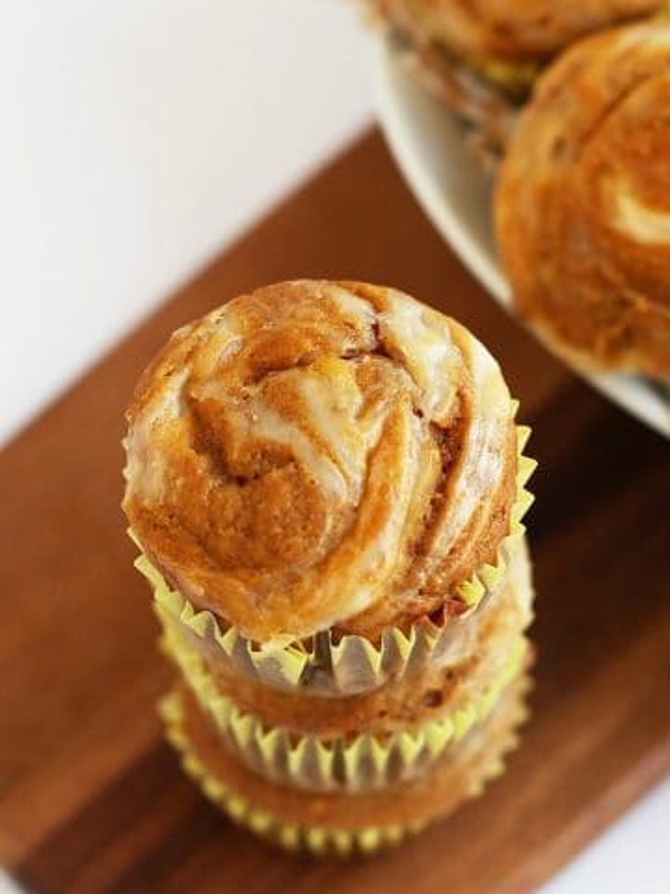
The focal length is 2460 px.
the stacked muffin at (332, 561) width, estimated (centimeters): 6.9
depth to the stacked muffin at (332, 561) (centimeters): 44.5
